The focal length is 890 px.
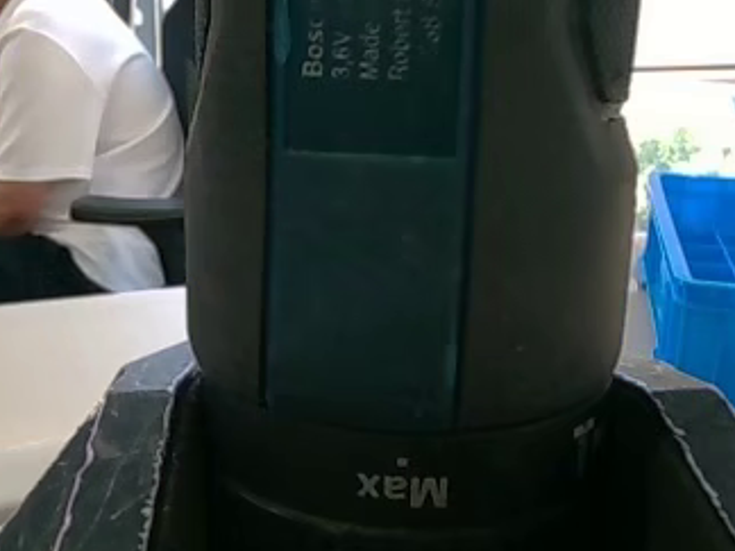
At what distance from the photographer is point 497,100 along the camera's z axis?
6.3 cm

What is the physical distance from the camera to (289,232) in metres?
0.066

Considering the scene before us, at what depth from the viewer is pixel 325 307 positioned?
6.7 cm

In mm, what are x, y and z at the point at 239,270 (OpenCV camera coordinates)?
(-10, 0, 69)

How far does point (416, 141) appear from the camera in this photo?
0.208 feet

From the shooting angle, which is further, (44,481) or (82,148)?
(82,148)

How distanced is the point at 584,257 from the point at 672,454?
17 mm

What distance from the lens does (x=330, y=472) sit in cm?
7.0

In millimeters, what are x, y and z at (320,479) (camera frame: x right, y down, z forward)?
(-4, 16, 71)

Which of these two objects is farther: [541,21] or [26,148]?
[26,148]

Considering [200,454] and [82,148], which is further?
[82,148]

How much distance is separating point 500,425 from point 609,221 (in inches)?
0.70

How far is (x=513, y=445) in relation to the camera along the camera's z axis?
0.070 metres

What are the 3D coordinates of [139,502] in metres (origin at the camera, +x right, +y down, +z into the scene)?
(-0.017, 0.017, 0.064)

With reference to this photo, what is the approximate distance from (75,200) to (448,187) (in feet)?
4.188

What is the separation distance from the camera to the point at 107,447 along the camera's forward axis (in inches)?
2.76

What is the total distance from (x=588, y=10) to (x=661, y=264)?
571mm

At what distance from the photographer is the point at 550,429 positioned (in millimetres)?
72

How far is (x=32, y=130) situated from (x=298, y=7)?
4.517 ft

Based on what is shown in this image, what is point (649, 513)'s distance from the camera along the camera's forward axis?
0.241 ft

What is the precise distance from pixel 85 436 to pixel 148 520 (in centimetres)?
1.3
